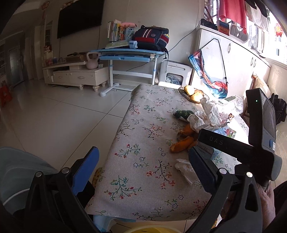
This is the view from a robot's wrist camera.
Find the distance between the table near x=144, y=179 and the camera. I need it in cm.
=> 16.4
I'd like to know how much farther the point at x=145, y=55 is than the point at x=182, y=180 from where the camera is. I need it in cm.
=> 81.4
Measured from the camera, is the point at x=154, y=55 farther than the point at x=125, y=63?
=> No.
What's the distance between the table near x=144, y=179 and the point at x=123, y=70, in cm?
=> 155.7
Checking: how far is the point at x=148, y=69 from my camera right now, in cm?
=> 138.1
please estimate depth for the point at x=149, y=70
I need it in cm.
=> 138.4
Compute the depth of the point at x=123, y=70 in camera coordinates. I need it in cm.
=> 148.8
